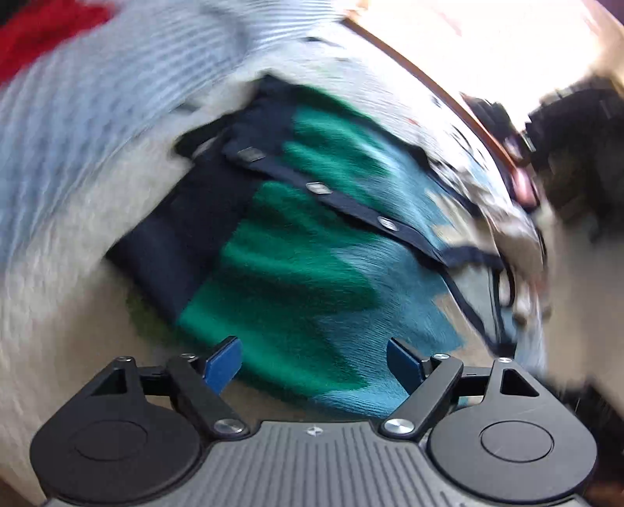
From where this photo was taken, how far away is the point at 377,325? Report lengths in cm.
~29.1 centimeters
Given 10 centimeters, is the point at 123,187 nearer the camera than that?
No
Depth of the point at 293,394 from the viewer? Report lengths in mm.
~221 millimeters
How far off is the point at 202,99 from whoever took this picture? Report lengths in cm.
~32.5 centimeters
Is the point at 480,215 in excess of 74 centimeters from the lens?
No
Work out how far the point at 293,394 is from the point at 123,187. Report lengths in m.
~0.244 meters
